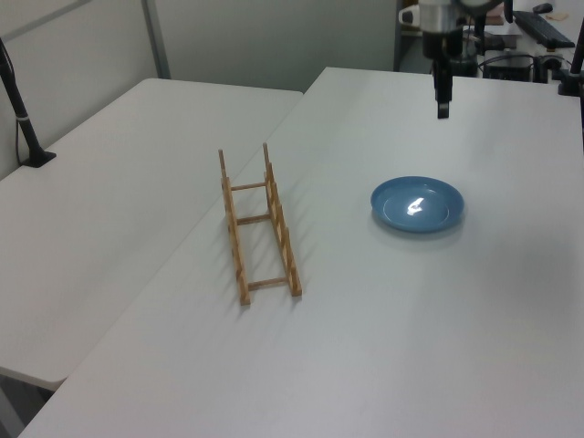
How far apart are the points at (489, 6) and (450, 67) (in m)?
0.20
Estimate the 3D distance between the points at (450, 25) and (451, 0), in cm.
9.7
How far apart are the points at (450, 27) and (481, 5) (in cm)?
13.4
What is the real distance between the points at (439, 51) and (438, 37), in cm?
2.5
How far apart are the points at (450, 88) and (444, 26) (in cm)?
11.3
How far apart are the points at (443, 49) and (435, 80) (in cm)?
6.4
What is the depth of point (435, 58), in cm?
106.0
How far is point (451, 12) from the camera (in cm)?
99.9
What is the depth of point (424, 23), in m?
1.03
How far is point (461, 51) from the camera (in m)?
1.06
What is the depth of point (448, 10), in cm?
99.7
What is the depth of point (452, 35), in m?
1.04
